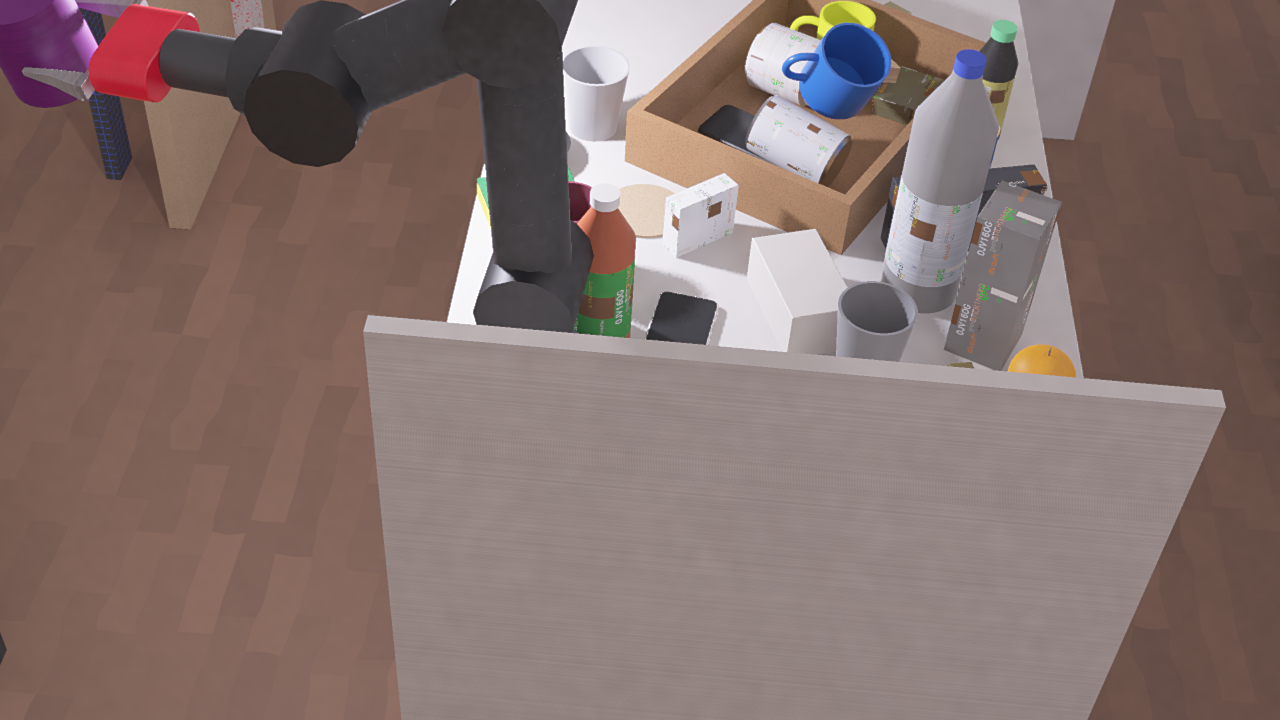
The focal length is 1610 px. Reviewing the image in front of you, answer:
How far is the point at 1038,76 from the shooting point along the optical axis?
342.0cm

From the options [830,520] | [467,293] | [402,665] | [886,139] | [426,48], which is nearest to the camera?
[426,48]

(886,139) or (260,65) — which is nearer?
(260,65)

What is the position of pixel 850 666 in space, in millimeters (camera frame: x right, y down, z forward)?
(212, 308, 1615)

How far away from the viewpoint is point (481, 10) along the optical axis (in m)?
1.32

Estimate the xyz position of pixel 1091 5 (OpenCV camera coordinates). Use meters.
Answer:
(0.925, -0.726, 3.291)

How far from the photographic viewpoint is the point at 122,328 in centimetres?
296.9

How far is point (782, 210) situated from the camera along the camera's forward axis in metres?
1.88

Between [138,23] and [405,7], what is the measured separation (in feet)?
0.87

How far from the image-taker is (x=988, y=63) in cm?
195.6

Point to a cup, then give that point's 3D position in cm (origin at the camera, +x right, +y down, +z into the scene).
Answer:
[594,91], at (-5.5, -32.3, 193.0)

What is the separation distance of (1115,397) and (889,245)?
0.50 meters

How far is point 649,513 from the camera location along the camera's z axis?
57.96 inches

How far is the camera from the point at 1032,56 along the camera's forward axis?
3.39m

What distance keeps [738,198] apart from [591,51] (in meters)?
0.27

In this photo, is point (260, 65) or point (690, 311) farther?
point (690, 311)

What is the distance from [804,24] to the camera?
218.8 cm

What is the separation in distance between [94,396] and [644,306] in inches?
56.68
